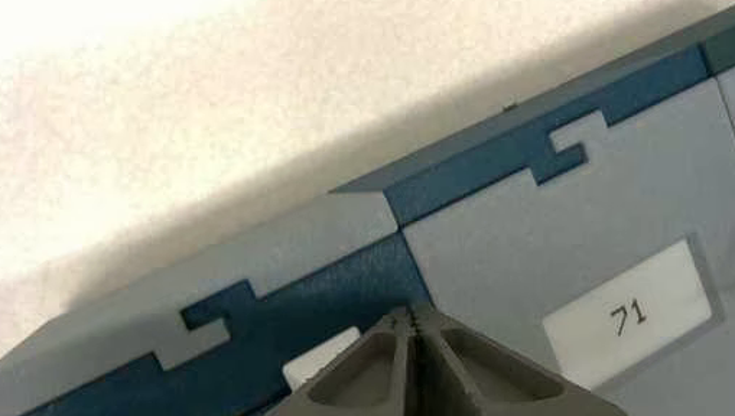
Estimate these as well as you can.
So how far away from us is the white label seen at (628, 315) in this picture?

around 6.6 in

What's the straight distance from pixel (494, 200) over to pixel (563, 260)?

around 1.0 in

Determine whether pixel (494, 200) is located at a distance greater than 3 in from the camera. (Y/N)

Y

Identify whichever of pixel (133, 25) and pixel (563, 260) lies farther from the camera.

pixel (133, 25)

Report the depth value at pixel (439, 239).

around 6.0 in

